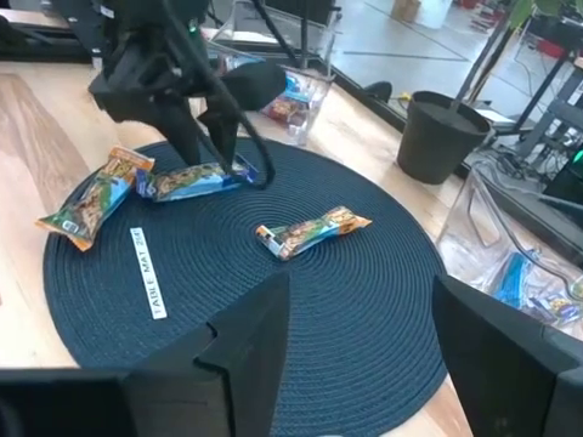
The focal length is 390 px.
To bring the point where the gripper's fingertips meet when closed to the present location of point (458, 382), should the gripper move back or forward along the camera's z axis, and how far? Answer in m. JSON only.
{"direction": "back", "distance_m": 0.021}

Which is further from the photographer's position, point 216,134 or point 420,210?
point 420,210

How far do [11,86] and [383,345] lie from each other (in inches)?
20.18

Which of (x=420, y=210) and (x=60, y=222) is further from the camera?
(x=420, y=210)

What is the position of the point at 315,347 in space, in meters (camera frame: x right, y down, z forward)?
(0.019, 0.101, 0.309)

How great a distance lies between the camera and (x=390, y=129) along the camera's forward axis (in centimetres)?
68.1

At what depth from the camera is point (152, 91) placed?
1.043 feet

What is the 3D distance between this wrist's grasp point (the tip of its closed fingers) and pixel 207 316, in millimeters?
224

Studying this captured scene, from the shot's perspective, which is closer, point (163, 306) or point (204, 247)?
point (163, 306)

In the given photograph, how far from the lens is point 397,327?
0.345 metres

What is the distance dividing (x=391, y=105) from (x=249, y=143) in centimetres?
34.1

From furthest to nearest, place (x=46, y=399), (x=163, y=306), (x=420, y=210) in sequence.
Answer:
(x=420, y=210)
(x=163, y=306)
(x=46, y=399)

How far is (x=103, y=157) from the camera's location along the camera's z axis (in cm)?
43.3

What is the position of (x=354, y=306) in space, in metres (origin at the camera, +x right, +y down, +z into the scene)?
(0.056, 0.078, 0.349)

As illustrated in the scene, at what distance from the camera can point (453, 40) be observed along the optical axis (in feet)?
15.908

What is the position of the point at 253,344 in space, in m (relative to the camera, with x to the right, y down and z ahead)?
(-0.007, 0.022, 0.071)

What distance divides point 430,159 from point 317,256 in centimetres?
25.5

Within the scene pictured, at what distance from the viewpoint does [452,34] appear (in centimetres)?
491.9

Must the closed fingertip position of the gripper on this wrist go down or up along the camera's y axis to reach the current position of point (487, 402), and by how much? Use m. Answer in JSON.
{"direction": "down", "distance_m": 0.018}

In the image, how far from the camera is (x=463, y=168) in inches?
23.89

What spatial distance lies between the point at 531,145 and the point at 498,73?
0.948m

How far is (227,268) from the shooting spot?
34.9 cm

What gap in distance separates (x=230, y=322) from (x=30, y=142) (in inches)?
17.27

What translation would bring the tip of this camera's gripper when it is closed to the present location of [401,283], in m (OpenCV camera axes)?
(0.091, 0.046, 0.281)

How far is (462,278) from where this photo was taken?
42.0cm

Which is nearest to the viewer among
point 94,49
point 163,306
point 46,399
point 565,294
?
point 46,399

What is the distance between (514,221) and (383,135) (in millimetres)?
247
